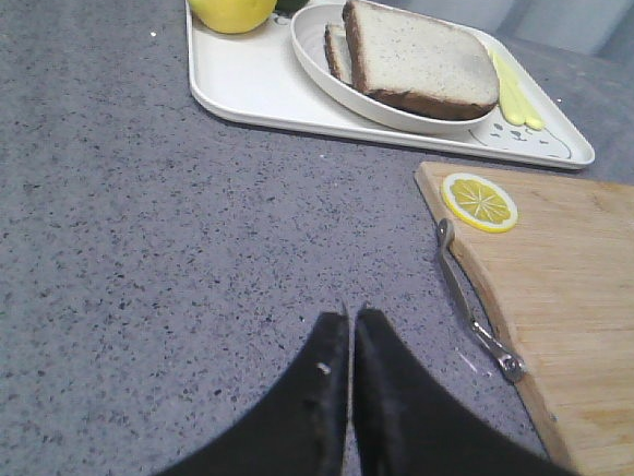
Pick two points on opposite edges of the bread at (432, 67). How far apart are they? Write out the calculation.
True size ≈ 13.8 cm
Edges: (348, 46), (497, 84)
Apparent size = √((497 - 348)² + (84 - 46)²) = 154 px
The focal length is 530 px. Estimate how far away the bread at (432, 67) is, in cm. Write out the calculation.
Distance = focal length × true size / apparent size = 530 × 13.8 / 154 = 47.5 cm
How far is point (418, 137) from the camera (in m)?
0.426
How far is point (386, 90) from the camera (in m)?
0.416
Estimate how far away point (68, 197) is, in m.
0.289
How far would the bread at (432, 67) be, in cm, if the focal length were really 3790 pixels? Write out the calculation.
Distance = focal length × true size / apparent size = 3790 × 13.8 / 154 = 339.6 cm
